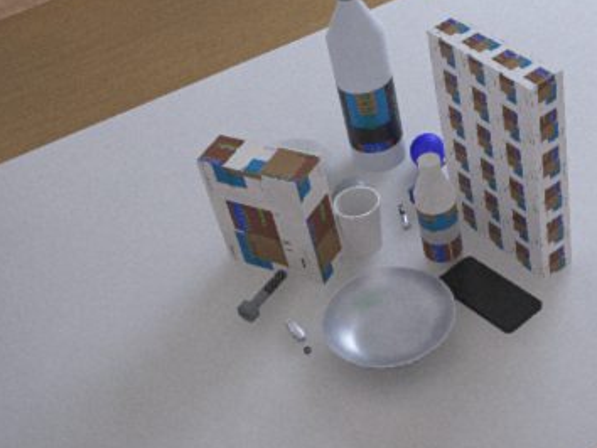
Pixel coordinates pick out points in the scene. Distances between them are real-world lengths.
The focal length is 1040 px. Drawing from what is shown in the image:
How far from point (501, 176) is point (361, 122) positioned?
30.4 centimetres

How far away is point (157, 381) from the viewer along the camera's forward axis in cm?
142.4

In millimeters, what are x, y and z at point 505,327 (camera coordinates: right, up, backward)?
(272, -136, -1349)

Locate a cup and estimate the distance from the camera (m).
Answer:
(360, 228), 1.471 m

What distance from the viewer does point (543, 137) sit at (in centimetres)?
125.2

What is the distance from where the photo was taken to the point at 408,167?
1646 mm

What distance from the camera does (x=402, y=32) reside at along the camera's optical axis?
1.94 m

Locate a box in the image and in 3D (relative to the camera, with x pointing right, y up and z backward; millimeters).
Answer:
(505, 142), at (262, 104, -1305)

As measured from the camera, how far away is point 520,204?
135.3 centimetres

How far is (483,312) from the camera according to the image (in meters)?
1.38

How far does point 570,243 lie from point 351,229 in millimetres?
307

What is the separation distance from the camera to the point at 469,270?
144.0 centimetres

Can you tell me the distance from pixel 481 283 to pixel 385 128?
0.32 metres

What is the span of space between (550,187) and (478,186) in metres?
0.14

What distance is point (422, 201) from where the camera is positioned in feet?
4.55

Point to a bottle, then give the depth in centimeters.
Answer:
(437, 214), 139.3 centimeters

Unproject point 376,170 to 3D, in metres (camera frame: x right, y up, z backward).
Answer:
(0.126, 0.085, -1.651)
